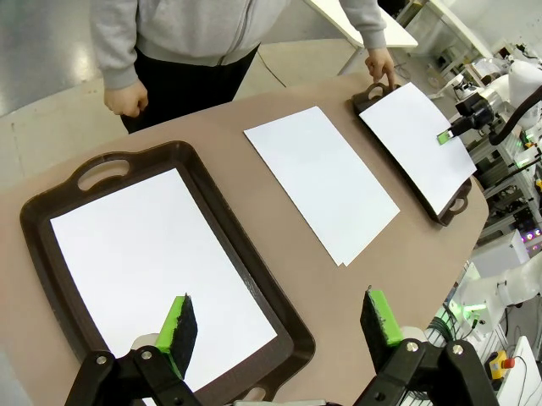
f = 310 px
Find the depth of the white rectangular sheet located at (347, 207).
~22.5 in

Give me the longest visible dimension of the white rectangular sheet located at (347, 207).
~11.8 in

